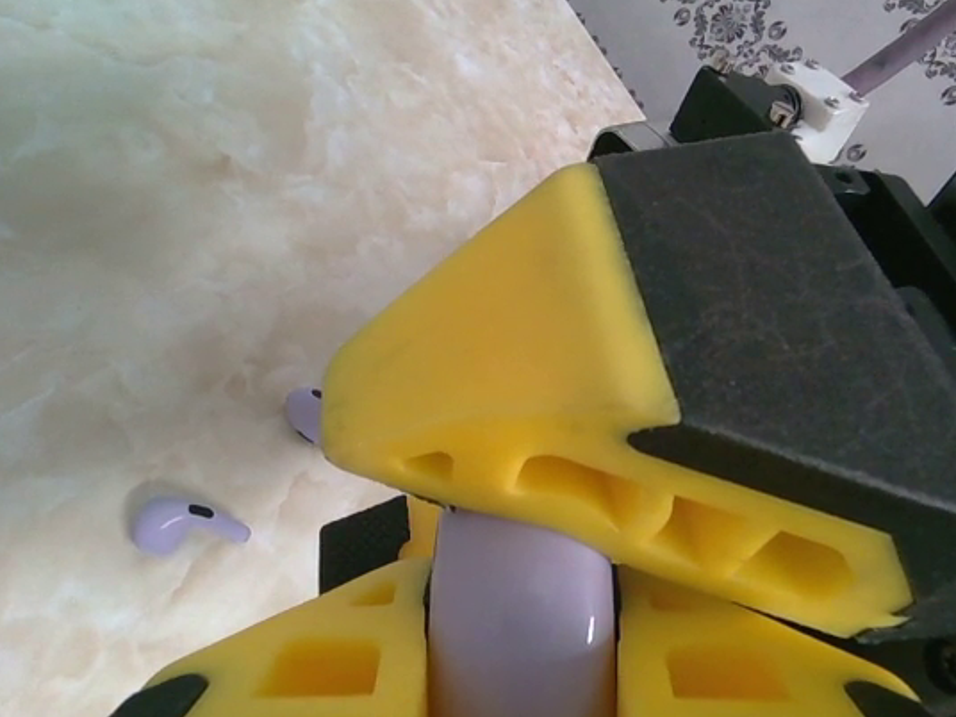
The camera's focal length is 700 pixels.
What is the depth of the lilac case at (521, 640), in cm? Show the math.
Physical span ≈ 1.9 cm
Endpoints: (428, 640), (614, 640)
Span in the image = 614 − 428 = 186 px
Depth = focal length × physical span ÷ span in the image = 700 × 1.9 ÷ 186 = 7.2 cm
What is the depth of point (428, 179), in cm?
34.9
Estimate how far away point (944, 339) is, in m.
0.077
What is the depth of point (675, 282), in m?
0.067
